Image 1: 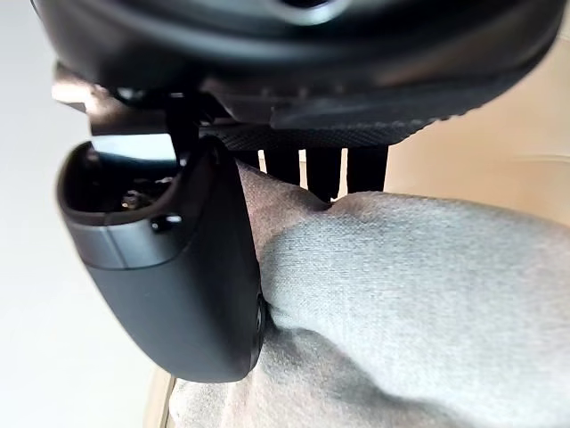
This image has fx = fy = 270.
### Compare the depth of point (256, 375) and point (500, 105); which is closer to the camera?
It looks like point (256, 375) is nearer.

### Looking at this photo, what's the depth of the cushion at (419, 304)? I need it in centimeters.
The depth is 7.5cm.

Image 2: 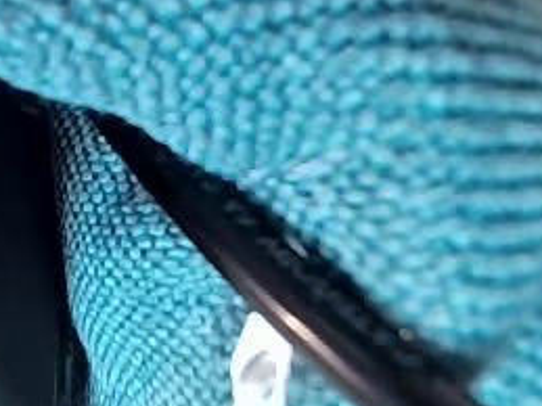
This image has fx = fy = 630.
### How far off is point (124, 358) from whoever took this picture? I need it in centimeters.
It's 6.7cm away.

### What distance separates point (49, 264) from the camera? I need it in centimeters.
It's roughly 6.9cm from the lens.

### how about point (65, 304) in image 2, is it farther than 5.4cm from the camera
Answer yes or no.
Yes

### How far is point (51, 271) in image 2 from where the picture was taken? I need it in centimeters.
About 7.0cm.

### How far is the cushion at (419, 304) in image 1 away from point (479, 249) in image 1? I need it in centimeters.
approx 2.3cm

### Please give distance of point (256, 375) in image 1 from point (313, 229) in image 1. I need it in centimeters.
Around 5.4cm.

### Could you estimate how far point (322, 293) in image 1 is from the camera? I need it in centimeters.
Its depth is about 7.8cm.

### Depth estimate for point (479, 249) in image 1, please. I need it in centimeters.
Close to 7.5cm.

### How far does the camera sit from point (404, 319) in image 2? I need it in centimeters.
That's 6.0cm.

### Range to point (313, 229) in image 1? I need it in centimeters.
Approximately 7.9cm.

